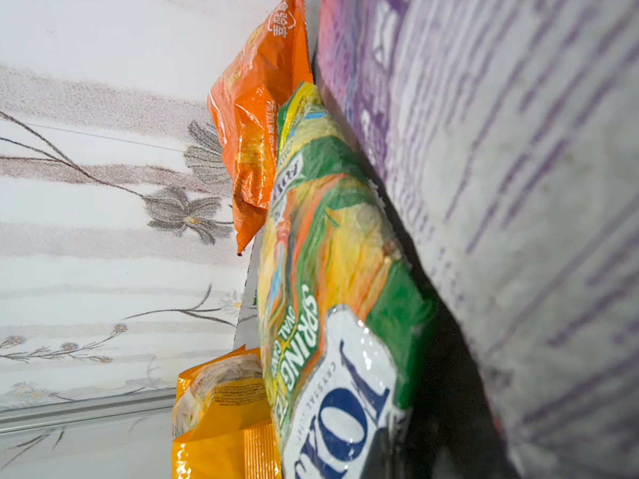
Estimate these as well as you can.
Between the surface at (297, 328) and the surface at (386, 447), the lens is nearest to the surface at (386, 447).
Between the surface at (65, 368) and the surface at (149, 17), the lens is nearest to the surface at (149, 17).
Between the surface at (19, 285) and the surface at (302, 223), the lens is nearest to the surface at (302, 223).
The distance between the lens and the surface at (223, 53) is 34.8 cm.
